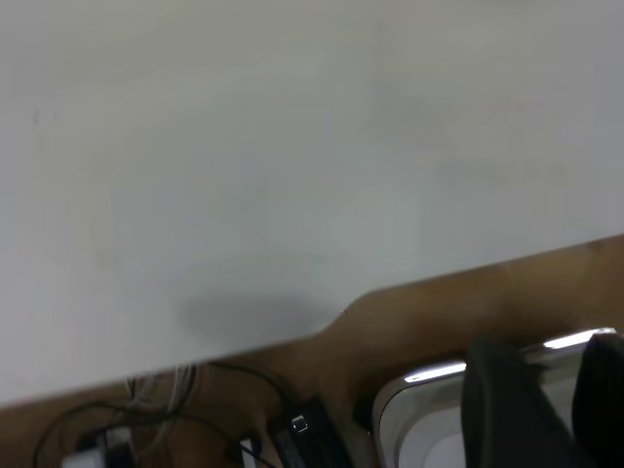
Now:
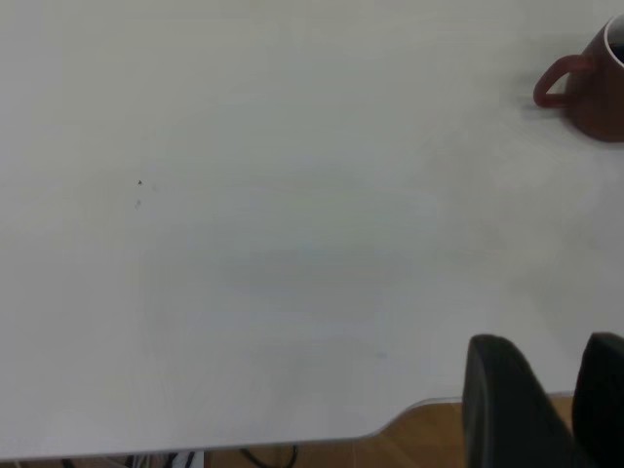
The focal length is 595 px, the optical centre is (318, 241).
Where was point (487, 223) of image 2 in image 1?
[412, 105]
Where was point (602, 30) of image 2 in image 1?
out of view
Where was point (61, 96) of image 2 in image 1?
out of view
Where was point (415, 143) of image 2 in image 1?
[329, 19]
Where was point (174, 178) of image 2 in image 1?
[73, 103]
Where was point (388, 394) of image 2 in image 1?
[333, 295]
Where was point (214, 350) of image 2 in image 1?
[163, 282]
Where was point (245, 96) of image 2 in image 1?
out of view
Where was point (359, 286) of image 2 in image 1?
[292, 195]
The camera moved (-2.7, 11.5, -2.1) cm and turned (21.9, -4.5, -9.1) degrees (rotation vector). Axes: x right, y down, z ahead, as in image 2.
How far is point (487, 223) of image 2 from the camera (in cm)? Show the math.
Same point in image 1: (412, 105)
Lens distortion: small
Without the rotation = (412, 105) rotated by (-21.9, 4.5, 9.1) degrees = (462, 355)
Shift in y = 355 - 223 = 132 px
Pixels from centre = 355 - 241 = 114 px
Depth = (focal length · move down - pixels from centre · move ahead) / shift = (595 · 11.5 - 114 · (-2.1)) / 132 = (6842.5 - (-239.4)) / 132 = 7081.9 / 132 = 53.7 cm
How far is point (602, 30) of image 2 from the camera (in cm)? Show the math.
Same point in image 1: out of view, so can't triangulate
Estimated depth ≈ 52.4 cm
